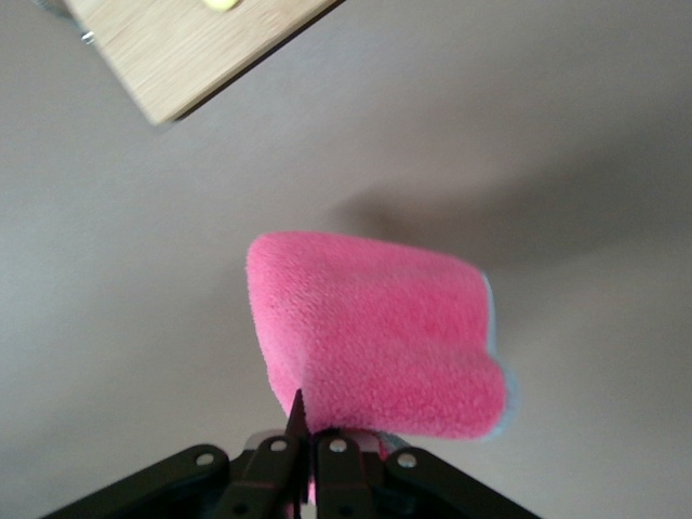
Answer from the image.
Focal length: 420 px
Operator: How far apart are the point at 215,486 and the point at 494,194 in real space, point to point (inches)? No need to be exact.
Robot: About 9 inches.
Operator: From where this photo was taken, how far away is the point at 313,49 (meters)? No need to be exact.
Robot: Its depth is about 0.25 meters.
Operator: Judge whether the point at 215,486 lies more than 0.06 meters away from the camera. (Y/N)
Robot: Y
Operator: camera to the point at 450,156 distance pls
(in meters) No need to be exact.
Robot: Estimated at 0.27 meters.
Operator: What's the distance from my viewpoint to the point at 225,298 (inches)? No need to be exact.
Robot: 13 inches.
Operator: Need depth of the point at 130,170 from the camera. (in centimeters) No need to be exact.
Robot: Roughly 30 centimeters from the viewpoint.
